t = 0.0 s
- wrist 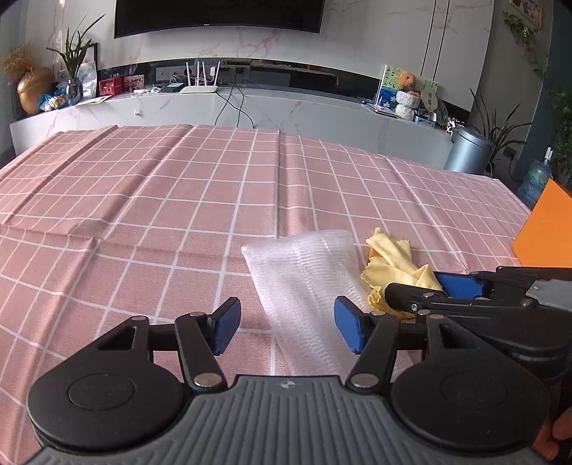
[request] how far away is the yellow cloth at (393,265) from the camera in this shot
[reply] 208 mm
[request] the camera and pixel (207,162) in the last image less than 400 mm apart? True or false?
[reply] True
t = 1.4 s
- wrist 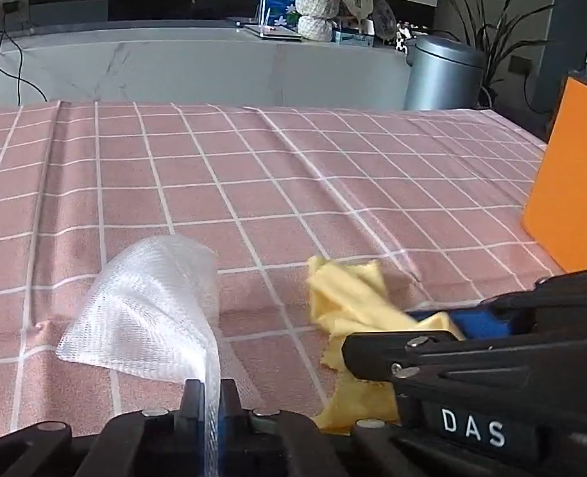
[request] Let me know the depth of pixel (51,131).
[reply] 361 mm
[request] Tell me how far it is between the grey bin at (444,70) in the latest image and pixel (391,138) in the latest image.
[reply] 1154 mm
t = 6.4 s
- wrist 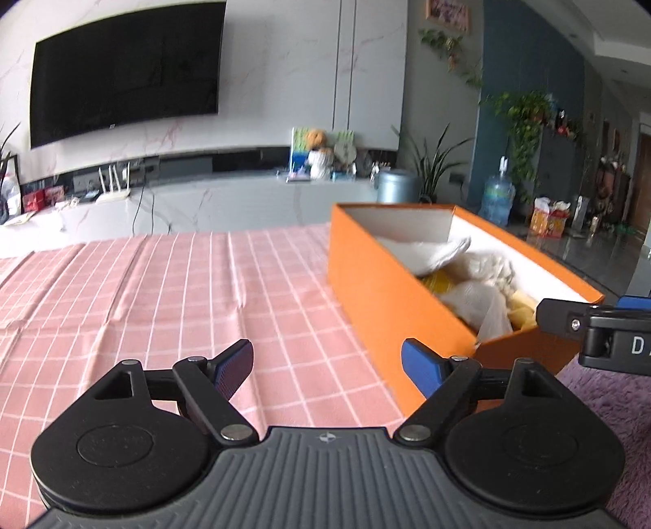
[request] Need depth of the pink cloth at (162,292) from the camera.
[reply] 394 mm
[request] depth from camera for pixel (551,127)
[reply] 2086 mm
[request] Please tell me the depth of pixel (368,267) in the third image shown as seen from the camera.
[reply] 307 mm
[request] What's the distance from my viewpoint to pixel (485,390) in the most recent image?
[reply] 86 mm
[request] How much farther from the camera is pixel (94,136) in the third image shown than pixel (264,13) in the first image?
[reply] 219 mm
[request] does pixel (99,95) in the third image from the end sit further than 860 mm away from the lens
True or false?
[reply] True
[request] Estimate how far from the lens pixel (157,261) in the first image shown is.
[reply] 195 mm
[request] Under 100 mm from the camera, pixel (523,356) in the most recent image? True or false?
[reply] False
